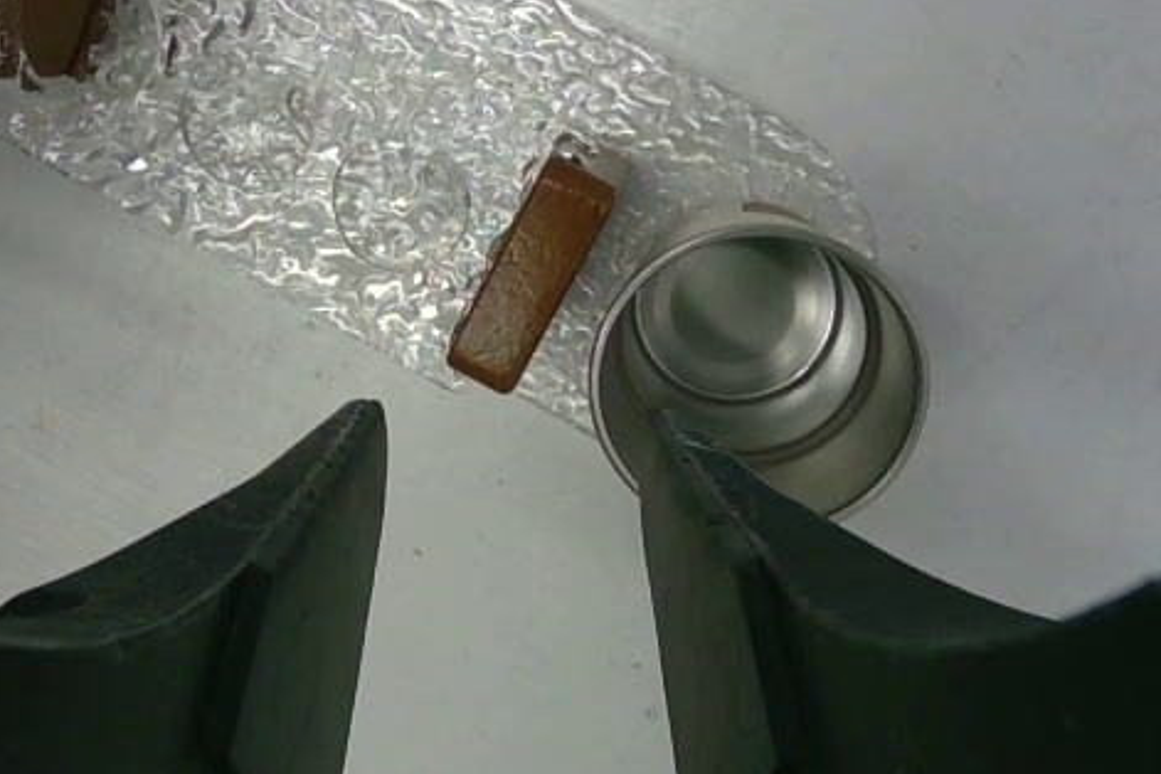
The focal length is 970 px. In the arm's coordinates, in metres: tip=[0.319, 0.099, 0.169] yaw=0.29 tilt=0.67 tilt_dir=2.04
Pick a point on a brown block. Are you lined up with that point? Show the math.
Brown block: at (558, 225)
Going straight down, the gripper lands at: (562, 311)
Gap right in the picture ≈ -0.001 m
Gap up in the picture ≈ 0.021 m
Picture right, in the arm's axes = (cos(yaw), sin(yaw)) = (cos(0.29), sin(0.29)) = (0.958, 0.286)
Picture up, in the arm's axes = (-sin(yaw), cos(yaw)) = (-0.286, 0.958)
Move = gap right × picture right + gap up × picture up = -0.001 × (0.958, 0.286) + 0.021 × (-0.286, 0.958) = (-0.007, 0.020) m
New position = tip + move = (0.319, 0.099) + (-0.007, 0.020) = (0.312, 0.119) m
Length of the move = √((-0.007)² + 0.020²) = 0.021 m
Lined up (within 0.02 m)? 0.021 ≥ 0.02, so no
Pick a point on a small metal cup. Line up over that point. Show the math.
Small metal cup: at (760, 329)
Going straight down, the gripper lands at: (562, 311)
Gap right in the picture ≈ 0.056 m
Gap up in the picture ≈ -0.020 m
Picture right, in the arm's axes = (cos(yaw), sin(yaw)) = (cos(0.29), sin(0.29)) = (0.958, 0.286)
Picture up, in the arm's axes = (-sin(yaw), cos(yaw)) = (-0.286, 0.958)
Move = gap right × picture right + gap up × picture up = 0.056 × (0.958, 0.286) + (-0.020) × (-0.286, 0.958) = (0.059, -0.003) m
New position = tip + move = (0.319, 0.099) + (0.059, -0.003) = (0.378, 0.096) m
Length of the move = √(0.059² + (-0.003)²) = 0.059 m
Lined up already (within 0.02 m)? 0.059 ≥ 0.02, so no
